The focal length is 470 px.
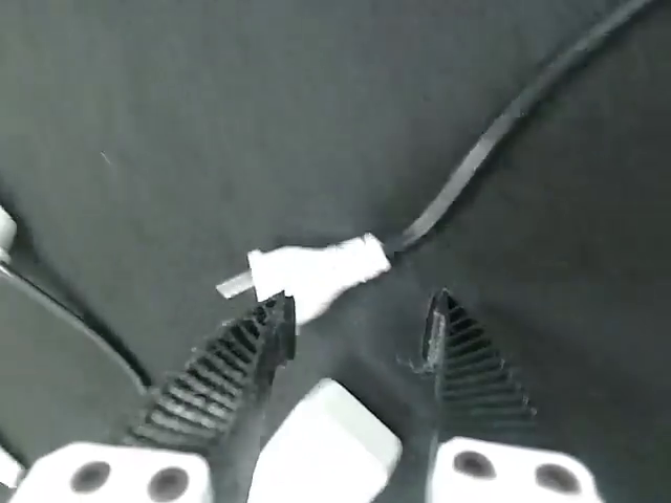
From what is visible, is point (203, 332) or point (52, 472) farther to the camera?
point (203, 332)

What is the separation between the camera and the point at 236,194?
16.0 cm

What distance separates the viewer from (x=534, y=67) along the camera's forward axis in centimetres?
12.5

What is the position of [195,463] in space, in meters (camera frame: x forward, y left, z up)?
(0.075, 0.021, -0.034)

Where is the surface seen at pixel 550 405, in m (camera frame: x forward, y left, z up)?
(0.133, -0.061, -0.044)

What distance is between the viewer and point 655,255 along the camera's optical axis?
12.0 centimetres

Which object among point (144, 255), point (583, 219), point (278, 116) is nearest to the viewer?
point (583, 219)

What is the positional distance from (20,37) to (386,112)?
0.152m

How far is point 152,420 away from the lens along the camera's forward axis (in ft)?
0.286

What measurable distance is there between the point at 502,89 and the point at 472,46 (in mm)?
14

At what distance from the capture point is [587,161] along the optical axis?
0.123 meters

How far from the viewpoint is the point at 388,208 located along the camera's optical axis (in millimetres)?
142

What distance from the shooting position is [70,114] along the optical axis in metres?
0.182

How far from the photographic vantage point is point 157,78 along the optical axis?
0.166 m

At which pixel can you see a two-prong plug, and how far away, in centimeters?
(316, 270), 15.0 centimeters

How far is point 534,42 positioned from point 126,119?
0.136 meters

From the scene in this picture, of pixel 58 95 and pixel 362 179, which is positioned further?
pixel 58 95

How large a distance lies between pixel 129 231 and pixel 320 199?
0.254 ft

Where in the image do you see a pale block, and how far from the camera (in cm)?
[326, 452], 14.1 cm
